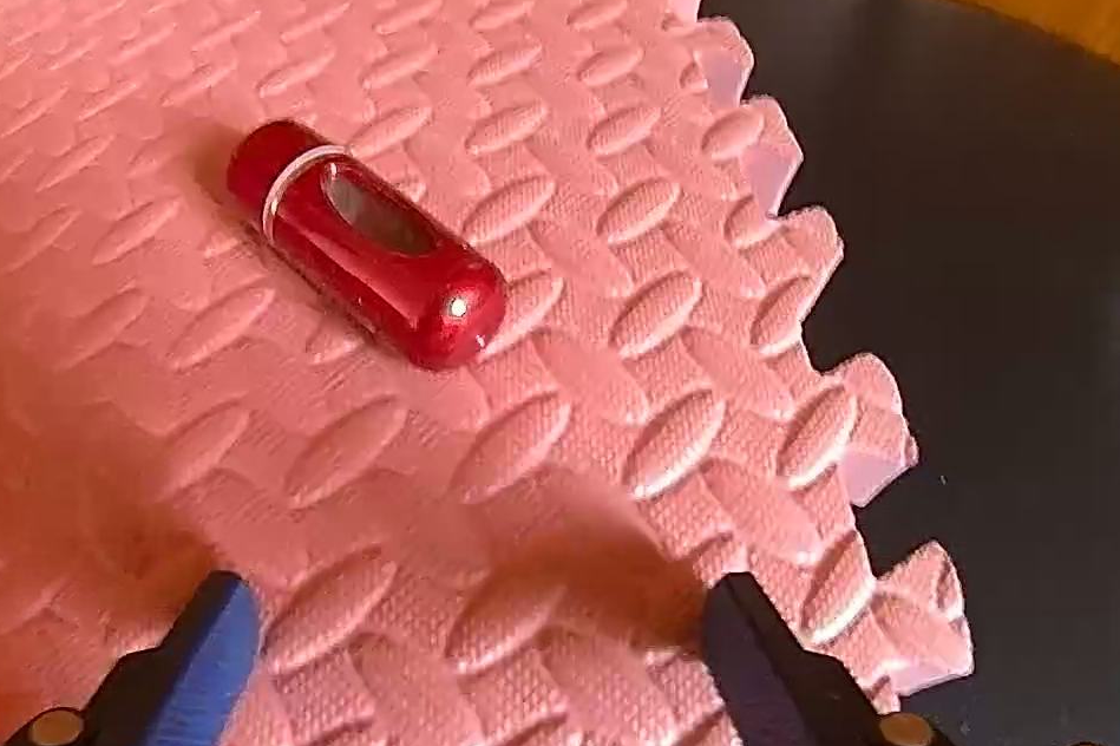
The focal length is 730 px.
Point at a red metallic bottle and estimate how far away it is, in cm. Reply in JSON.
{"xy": [412, 281], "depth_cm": 13.1}
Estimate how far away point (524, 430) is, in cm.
13.8
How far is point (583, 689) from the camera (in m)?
0.11
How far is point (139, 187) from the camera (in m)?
0.18
